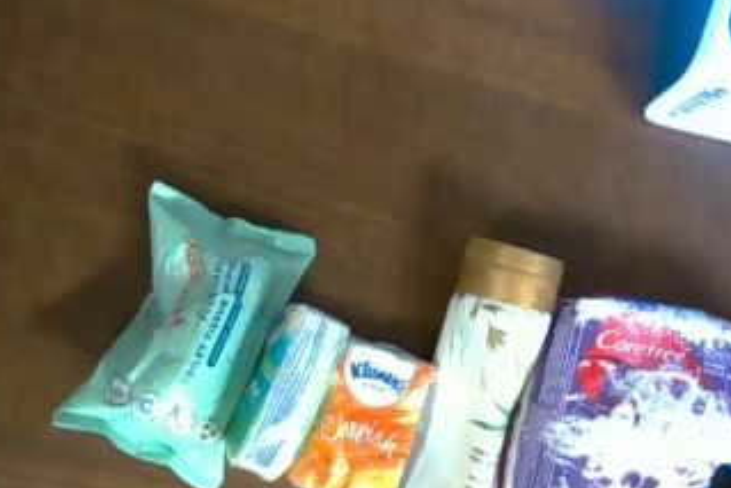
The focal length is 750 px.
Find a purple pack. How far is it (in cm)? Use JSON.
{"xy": [665, 397], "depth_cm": 33.5}
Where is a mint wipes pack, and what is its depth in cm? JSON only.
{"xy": [156, 399], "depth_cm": 32.0}
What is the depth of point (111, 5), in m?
0.37
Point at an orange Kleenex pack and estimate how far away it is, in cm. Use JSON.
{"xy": [360, 443], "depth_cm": 34.7}
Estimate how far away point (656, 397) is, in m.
0.34
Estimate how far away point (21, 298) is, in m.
0.36
